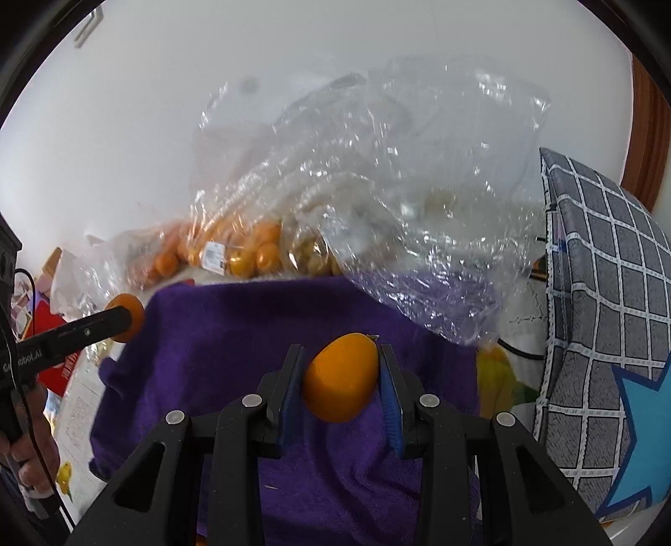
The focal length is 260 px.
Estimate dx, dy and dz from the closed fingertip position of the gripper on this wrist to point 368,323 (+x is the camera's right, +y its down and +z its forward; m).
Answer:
(0.020, -0.008, 0.067)

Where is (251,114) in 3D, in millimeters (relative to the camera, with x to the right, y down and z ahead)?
(-108, -210, 252)

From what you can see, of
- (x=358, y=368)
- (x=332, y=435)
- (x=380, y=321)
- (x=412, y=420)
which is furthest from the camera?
(x=380, y=321)

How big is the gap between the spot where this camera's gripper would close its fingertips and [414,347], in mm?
65

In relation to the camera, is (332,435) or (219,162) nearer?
(332,435)

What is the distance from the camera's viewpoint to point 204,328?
246mm

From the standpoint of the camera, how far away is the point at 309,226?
0.822 ft

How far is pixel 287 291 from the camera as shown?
0.220 meters

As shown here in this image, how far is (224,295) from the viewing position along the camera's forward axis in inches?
9.41

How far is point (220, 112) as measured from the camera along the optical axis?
25.1 centimetres

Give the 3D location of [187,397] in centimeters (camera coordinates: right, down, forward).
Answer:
(-14.1, 10.2, 19.3)

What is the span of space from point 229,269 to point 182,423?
247mm

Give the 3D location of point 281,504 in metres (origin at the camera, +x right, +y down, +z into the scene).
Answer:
(-0.039, 0.144, 0.123)

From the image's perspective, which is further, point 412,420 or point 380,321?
point 380,321

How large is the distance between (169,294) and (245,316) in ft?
0.370

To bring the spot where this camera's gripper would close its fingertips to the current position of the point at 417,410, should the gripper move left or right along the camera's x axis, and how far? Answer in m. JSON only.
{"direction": "right", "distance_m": 0.024}

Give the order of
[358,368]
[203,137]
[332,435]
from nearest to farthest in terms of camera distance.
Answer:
[358,368] → [332,435] → [203,137]

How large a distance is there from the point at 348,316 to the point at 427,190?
117 millimetres

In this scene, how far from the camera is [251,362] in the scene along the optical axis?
208 mm

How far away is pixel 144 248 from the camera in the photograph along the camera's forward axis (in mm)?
320

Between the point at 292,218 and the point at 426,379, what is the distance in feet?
0.707

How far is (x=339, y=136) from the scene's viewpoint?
21.2 cm

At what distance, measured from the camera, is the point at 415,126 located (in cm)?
20.8

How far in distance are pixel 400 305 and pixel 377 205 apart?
0.088 meters

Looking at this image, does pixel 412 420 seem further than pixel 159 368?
No

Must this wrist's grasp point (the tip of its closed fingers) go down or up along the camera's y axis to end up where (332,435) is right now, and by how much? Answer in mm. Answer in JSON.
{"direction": "down", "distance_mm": 62}
